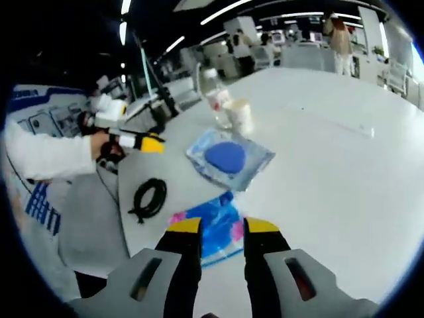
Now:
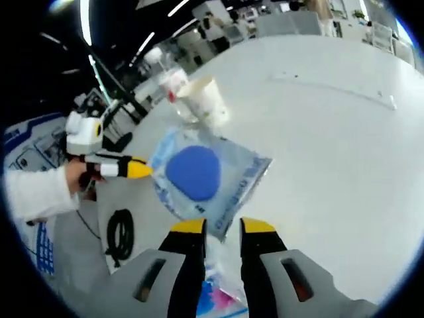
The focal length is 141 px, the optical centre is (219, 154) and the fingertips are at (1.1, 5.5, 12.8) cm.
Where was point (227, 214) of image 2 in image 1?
[247, 181]
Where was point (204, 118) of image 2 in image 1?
[237, 126]
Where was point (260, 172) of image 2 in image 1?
[269, 159]
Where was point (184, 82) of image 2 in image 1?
[227, 98]
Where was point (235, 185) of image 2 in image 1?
[254, 165]
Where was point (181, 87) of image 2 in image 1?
[225, 101]
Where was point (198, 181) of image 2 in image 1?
[229, 162]
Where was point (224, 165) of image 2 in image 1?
[248, 154]
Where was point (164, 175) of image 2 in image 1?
[202, 157]
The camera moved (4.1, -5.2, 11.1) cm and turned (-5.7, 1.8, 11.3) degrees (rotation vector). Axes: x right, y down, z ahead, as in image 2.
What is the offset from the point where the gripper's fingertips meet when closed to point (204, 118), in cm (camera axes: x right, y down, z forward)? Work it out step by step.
Same point in image 1: (237, 126)
Lens distortion: small
Without the rotation = (237, 126) rotated by (5.7, -1.8, -11.3) degrees = (226, 109)
Parallax in x = 226 - 204 = 22 px
Pixels from centre = 226 - 219 = 7 px
Depth = (focal length * move right - pixels from centre * move ahead) / parallax = (141 * 4.1 - 7 * 11.1) / 22 = (578.1 - 77.7) / 22 = 500.4 / 22 = 22.7 cm
Right of the camera: about -2.6 cm
Down from the camera: about -5.9 cm
From the fingertips = (right, down, depth) - fingertips = (-2.6, -5.9, 22.7) - (1.1, 5.5, 12.8) = (-3.7, -11.4, 9.9) cm
Between the fingers? no
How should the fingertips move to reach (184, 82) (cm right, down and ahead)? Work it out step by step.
Same point in image 1: (227, 98)
Lens distortion: too large to triangulate
Depth: about 23.0 cm
Right of the camera: about -6.6 cm
Down from the camera: about -13.4 cm
From the fingertips = (right, down, depth) - fingertips = (-6.6, -13.4, 23.0) - (1.1, 5.5, 12.8) = (-7.7, -18.9, 10.2) cm
Between the fingers? no
